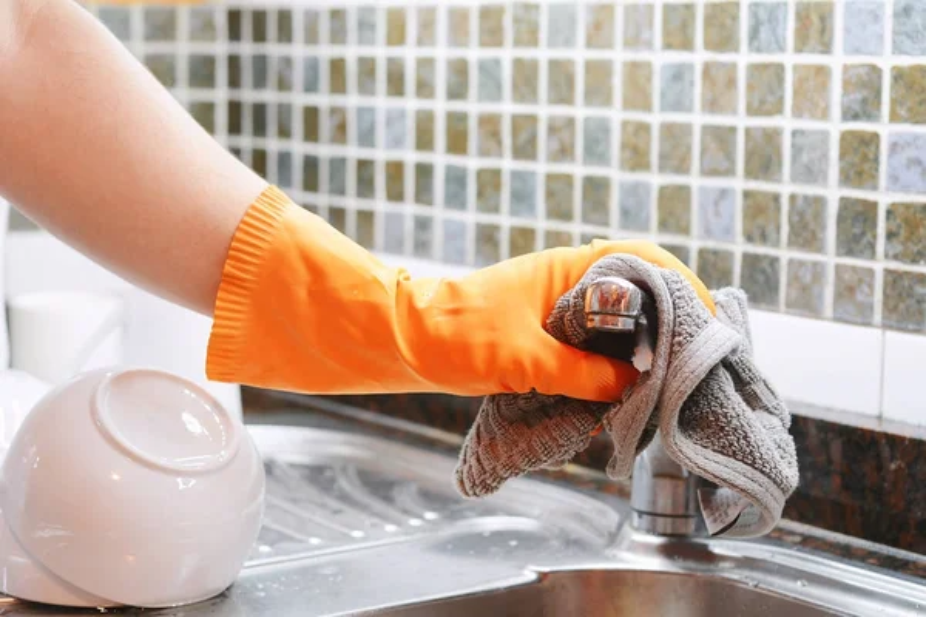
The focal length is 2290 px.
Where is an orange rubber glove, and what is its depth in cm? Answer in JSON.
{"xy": [397, 316], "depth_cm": 99.3}
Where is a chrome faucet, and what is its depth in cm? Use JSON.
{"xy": [652, 468], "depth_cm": 120.8}
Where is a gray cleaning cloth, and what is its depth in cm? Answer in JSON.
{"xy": [661, 400], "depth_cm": 98.6}
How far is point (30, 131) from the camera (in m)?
0.97
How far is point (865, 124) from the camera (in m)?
1.21
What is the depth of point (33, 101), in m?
0.97
